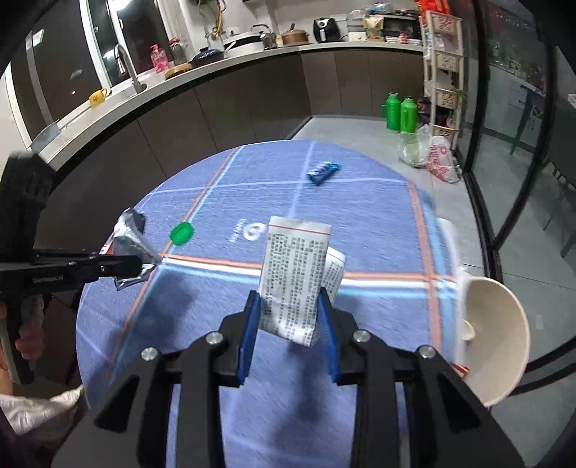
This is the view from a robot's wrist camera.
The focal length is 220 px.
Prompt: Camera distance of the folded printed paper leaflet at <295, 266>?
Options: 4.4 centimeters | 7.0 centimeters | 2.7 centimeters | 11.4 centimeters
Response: 11.4 centimeters

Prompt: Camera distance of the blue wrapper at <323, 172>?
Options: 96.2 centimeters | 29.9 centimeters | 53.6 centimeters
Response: 29.9 centimeters

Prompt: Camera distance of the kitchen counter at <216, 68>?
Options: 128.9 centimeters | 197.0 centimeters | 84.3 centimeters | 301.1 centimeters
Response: 84.3 centimeters

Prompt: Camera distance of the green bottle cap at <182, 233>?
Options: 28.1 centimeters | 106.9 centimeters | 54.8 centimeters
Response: 28.1 centimeters

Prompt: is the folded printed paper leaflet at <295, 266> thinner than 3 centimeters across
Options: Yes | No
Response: No

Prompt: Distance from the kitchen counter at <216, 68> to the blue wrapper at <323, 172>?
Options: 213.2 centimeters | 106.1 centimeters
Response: 106.1 centimeters

